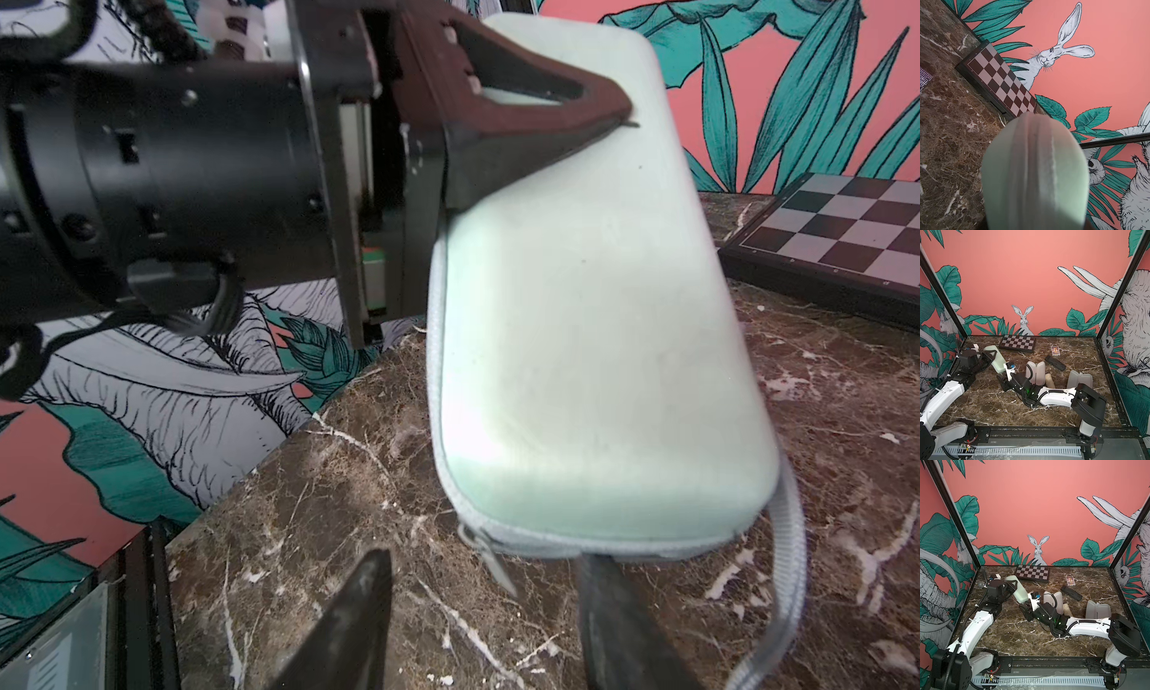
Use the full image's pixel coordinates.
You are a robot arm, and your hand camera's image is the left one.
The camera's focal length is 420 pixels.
- Before grasping the closed mint green zippered sleeve at x=590, y=335, what lateral and vertical alignment move is needed?
- Right: 2.1cm, then up: 4.4cm
- distance camera the closed mint green zippered sleeve at x=590, y=335
- Around 9.6cm
